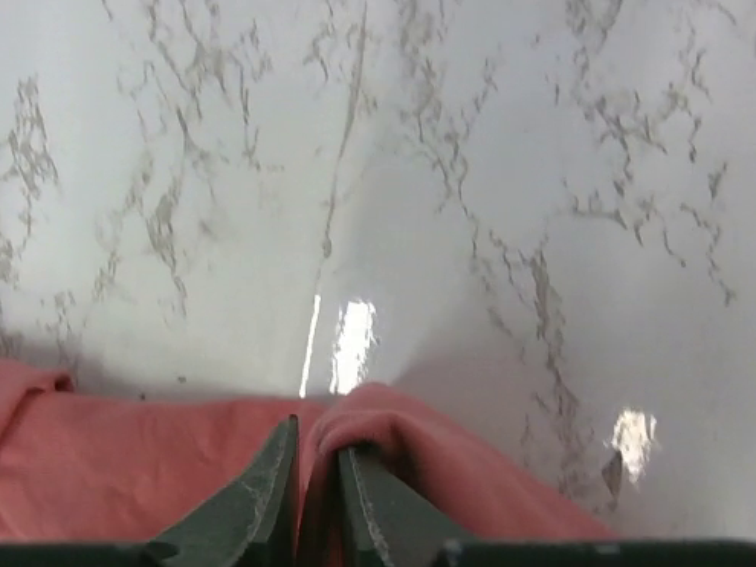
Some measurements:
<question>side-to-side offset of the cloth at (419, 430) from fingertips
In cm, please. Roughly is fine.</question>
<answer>2 centimetres to the right</answer>
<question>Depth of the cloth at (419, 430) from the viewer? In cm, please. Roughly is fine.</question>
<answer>13 centimetres</answer>
